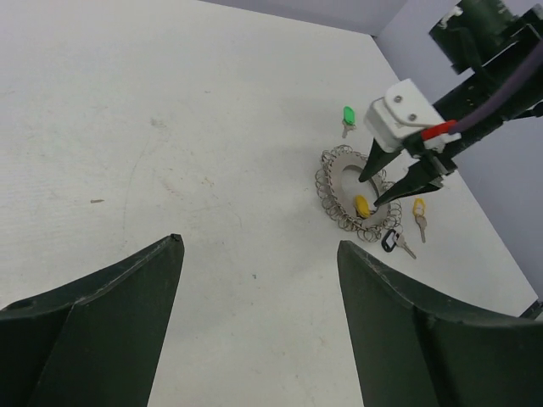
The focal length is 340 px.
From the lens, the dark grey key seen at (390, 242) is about 51.3 cm away.
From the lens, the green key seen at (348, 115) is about 61.4 cm away.
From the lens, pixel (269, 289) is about 38.3 cm away.
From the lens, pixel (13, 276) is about 27.7 cm away.
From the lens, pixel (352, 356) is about 39.4 cm away.
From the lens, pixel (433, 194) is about 63.7 cm away.
